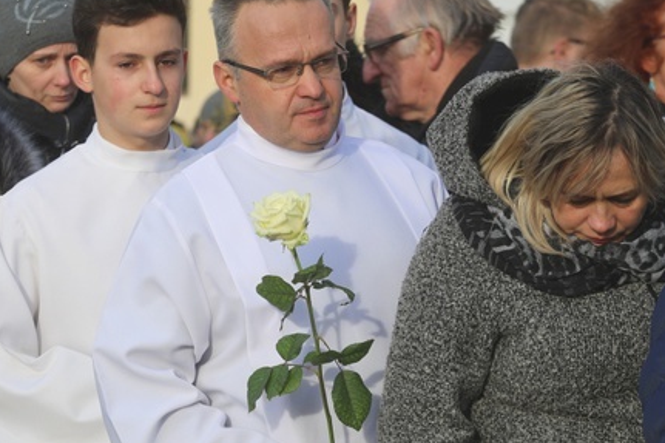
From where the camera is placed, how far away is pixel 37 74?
36.2ft

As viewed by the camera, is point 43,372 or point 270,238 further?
point 43,372

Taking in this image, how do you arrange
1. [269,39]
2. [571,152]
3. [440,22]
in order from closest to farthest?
[571,152] → [269,39] → [440,22]

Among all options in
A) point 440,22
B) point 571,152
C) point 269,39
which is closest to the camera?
point 571,152

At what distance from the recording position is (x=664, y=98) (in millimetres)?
10286

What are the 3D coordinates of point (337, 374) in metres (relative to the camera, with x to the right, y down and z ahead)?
(0.01, 0.31, 7.75)

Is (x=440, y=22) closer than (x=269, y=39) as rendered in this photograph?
No

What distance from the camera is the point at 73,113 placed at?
1116 cm

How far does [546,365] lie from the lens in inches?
269

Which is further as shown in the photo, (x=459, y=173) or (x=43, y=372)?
(x=43, y=372)

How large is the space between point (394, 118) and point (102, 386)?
4363 millimetres

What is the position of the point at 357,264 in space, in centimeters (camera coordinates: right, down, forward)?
(5, 9, 813)

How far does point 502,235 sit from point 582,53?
4.39 meters

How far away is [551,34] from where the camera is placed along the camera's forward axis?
42.5 ft

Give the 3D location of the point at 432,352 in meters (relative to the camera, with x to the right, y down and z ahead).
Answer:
(0.18, 0.24, 6.94)

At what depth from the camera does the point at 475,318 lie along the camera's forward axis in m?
6.92

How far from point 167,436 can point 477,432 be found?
2.40 feet

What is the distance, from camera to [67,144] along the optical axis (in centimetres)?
1099

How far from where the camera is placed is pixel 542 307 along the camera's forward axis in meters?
6.91

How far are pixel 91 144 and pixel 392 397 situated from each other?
2354 millimetres

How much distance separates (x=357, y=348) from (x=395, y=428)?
0.32m

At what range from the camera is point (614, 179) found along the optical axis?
22.2 feet

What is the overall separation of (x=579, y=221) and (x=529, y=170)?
13 cm
